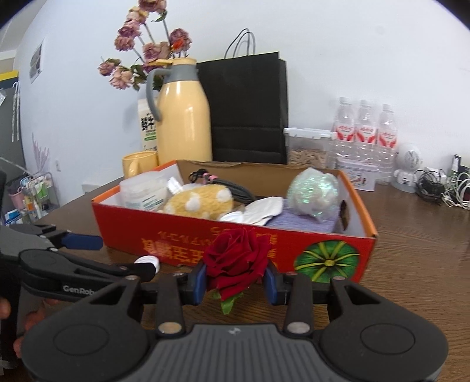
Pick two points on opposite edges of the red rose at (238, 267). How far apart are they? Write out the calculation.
Actual size ~ 3.5 cm
Edge pixels: (212, 242), (254, 282)
Apparent size = sqrt((254 - 212)**2 + (282 - 242)**2) = 58 px
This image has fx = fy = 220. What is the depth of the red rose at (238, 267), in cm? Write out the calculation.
Depth = focal length * actual size / apparent size = 220 * 3.5 / 58 = 13.3 cm
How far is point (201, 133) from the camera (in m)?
0.487
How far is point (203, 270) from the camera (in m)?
0.114
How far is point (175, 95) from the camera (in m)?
0.431
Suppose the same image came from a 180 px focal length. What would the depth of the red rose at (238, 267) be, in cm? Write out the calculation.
Depth = focal length * actual size / apparent size = 180 * 3.5 / 58 = 10.9 cm
